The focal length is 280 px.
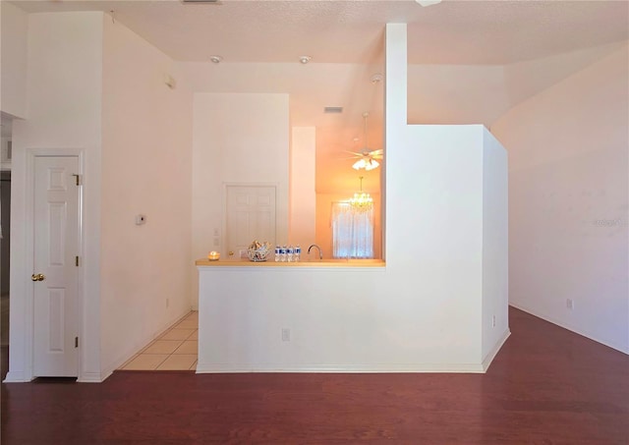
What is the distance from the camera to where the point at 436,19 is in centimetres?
266

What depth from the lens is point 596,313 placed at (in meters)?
3.35

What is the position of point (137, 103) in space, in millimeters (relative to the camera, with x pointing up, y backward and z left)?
(1298, -3051, 1936)

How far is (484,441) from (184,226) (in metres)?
4.10

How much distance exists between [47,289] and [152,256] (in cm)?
96

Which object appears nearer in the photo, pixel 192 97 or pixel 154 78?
pixel 154 78

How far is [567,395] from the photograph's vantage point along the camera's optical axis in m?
2.33

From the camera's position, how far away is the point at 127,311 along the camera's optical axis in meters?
2.91

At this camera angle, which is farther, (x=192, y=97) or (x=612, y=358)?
(x=192, y=97)

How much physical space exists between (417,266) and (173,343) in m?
2.89

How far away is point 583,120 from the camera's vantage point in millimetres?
3477

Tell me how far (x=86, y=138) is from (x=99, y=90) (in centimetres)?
45

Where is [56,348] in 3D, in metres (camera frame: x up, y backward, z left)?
(-1.16, -2.57, 2.37)

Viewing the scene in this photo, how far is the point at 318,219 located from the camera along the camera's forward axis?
9.12 m

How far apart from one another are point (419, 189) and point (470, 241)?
71cm

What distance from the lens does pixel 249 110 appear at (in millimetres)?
4441

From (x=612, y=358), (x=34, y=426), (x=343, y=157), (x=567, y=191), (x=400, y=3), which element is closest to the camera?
(x=34, y=426)

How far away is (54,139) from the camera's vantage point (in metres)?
2.55

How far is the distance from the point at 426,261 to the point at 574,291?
2489 mm

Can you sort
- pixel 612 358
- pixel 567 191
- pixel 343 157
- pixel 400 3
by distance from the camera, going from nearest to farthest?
pixel 400 3 → pixel 612 358 → pixel 567 191 → pixel 343 157

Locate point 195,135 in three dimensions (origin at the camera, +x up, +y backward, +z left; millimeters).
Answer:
(1387, -4434, 1894)

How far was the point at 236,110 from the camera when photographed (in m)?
4.44

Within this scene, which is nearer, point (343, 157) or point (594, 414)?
point (594, 414)
